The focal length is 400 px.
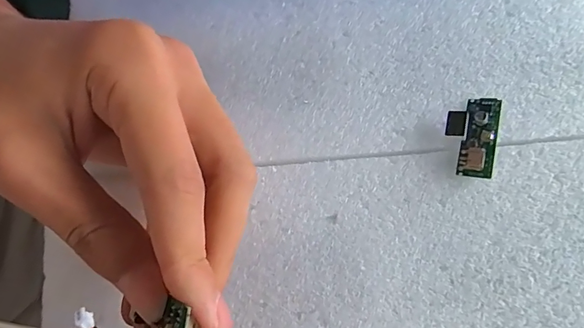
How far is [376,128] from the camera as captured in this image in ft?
0.606

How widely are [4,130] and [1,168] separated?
0.011m

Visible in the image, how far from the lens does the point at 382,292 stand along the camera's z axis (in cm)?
16.6

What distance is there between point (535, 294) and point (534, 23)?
129 mm

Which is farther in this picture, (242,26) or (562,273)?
(242,26)

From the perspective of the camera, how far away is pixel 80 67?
0.386 feet

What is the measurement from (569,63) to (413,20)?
0.252 ft

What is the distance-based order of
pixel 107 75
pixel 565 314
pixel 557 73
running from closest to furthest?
pixel 107 75, pixel 565 314, pixel 557 73

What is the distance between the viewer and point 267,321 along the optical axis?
0.535ft

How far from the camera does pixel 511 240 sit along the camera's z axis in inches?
6.77

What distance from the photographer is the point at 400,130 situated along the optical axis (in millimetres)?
185

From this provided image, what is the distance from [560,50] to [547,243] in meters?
0.095

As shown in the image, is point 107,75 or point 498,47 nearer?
point 107,75

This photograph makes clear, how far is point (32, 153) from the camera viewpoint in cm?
12.0

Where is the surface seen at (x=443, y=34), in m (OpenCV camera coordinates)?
(0.074, -0.063, 0.198)

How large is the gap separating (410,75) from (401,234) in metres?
0.076

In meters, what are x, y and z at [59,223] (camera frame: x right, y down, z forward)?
(-0.069, 0.018, 0.120)

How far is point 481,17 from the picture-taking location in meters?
0.202

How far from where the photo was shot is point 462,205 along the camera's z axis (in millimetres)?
175

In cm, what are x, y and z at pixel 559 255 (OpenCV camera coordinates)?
(11.3, 3.9, 17.1)

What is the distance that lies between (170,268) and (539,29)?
20.2 centimetres

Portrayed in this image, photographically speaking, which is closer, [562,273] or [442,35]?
[562,273]

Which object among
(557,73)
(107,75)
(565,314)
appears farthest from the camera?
(557,73)
